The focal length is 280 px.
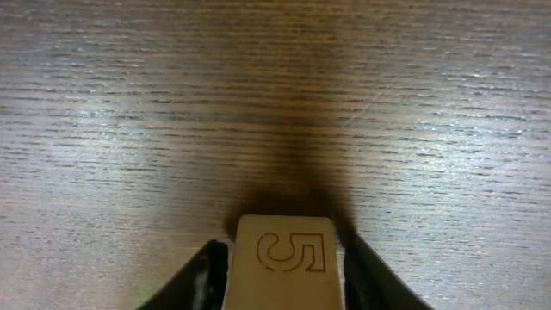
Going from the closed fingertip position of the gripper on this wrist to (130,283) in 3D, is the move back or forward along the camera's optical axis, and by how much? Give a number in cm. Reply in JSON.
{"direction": "forward", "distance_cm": 3.0}

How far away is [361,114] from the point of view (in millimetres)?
68

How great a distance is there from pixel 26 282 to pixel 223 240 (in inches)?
4.27

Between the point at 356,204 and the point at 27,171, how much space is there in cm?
10.4

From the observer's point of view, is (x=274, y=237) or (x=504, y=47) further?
(x=274, y=237)

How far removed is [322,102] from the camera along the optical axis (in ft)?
0.219

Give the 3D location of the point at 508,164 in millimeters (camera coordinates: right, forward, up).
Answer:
(62, 74, -2)

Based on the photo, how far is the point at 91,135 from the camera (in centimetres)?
7.8

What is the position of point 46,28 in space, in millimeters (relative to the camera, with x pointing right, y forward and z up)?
(-51, 61, 28)

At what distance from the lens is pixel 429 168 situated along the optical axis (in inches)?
3.00

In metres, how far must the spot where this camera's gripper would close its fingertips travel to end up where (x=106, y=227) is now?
0.062

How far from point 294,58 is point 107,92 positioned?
4.7cm

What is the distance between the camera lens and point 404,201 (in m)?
0.084

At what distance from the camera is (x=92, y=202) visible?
0.094 metres

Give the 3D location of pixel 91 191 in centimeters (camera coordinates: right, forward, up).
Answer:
(-6.0, 9.1, -1.2)

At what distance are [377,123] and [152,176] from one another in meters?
0.066

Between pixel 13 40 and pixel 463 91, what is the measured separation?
104mm

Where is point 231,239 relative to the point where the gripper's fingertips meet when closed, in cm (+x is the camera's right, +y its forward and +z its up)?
(-1.5, 0.5, 0.4)

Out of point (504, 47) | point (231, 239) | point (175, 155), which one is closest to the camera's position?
point (504, 47)

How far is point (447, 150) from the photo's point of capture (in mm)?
72

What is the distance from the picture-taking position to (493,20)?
5.5 cm

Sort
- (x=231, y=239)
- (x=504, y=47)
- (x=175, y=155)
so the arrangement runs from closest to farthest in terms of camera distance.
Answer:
(x=504, y=47)
(x=175, y=155)
(x=231, y=239)

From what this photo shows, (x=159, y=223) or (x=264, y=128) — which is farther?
(x=159, y=223)

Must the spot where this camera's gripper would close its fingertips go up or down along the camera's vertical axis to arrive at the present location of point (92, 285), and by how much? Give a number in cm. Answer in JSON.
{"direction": "down", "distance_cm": 2.6}

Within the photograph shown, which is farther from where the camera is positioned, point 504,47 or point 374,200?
point 374,200

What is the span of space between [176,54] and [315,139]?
0.128 ft

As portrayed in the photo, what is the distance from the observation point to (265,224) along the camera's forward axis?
83 millimetres
